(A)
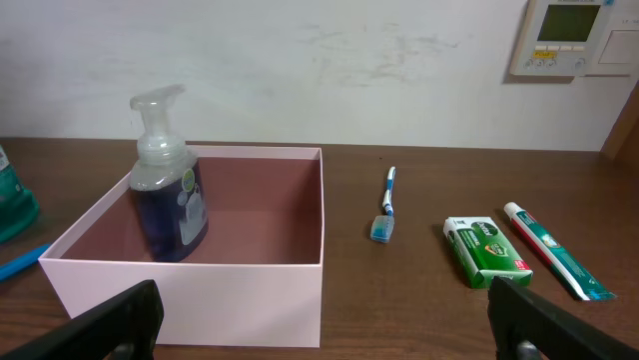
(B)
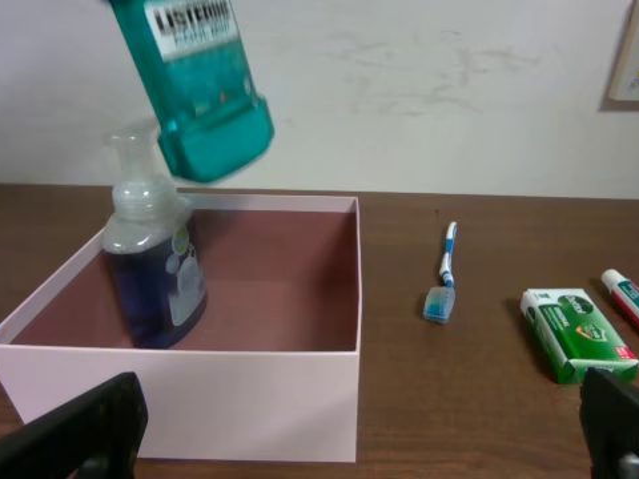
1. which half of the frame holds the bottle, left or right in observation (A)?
left
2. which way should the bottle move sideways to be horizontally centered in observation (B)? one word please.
right
